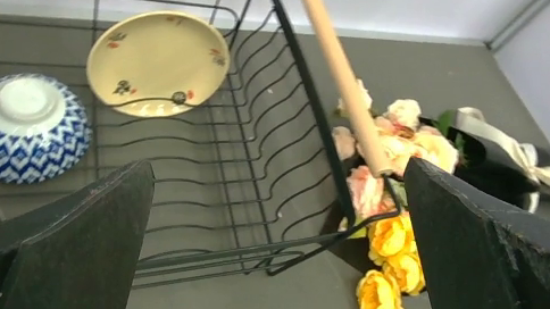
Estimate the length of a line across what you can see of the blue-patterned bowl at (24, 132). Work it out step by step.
True size ~ 10.4 cm
Opposite edges: (5, 77), (40, 181)
Size in pixels = sqrt((40 - 5)**2 + (181 - 77)**2) = 110 px
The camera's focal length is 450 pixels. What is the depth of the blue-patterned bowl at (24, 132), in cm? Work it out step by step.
Distance from the camera = focal length * true size / size in pixels = 450 * 10.4 / 110 = 42.5 cm
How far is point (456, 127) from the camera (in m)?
0.545
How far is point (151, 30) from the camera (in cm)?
47.9
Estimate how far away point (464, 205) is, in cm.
10.1
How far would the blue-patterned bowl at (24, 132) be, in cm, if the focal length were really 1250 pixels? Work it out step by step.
Distance from the camera = focal length * true size / size in pixels = 1250 * 10.4 / 110 = 118.2 cm
